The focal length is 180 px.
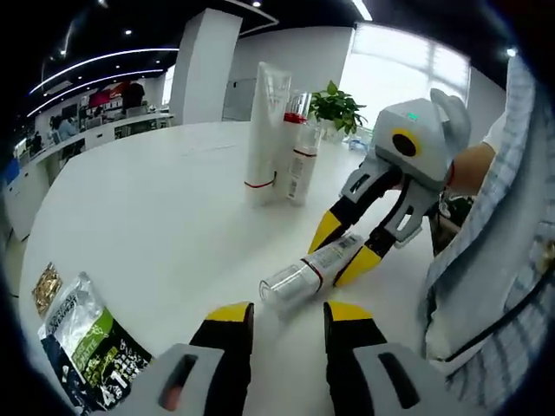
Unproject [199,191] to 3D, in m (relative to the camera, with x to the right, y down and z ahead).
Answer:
(-0.131, -0.043, 0.257)

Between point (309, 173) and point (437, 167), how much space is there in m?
0.17

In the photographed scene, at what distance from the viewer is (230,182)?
0.30m

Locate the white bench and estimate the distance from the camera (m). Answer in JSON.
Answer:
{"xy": [155, 225], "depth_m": 0.177}

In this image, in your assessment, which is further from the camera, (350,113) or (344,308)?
(350,113)

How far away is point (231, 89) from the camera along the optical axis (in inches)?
110.32

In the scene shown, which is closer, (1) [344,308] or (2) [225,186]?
(1) [344,308]

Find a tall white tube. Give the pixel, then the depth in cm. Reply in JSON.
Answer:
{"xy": [263, 134], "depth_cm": 19.5}

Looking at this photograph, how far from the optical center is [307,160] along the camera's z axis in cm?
23.0

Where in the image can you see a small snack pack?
[46,288]

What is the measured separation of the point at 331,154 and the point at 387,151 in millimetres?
555

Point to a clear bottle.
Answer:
(310, 269)

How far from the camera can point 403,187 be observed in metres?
0.15

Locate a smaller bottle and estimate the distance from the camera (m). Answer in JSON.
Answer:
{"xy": [303, 160], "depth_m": 0.230}

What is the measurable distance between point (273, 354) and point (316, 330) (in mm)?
38

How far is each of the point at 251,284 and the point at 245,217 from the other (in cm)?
10.0

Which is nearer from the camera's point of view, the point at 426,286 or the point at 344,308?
the point at 344,308

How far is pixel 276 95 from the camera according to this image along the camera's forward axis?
0.578 feet

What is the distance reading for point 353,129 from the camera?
1045 millimetres

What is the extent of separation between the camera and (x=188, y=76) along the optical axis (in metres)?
1.68

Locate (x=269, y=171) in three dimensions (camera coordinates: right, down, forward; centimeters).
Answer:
(-2.1, -6.2, 23.3)

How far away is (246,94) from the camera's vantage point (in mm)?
2708
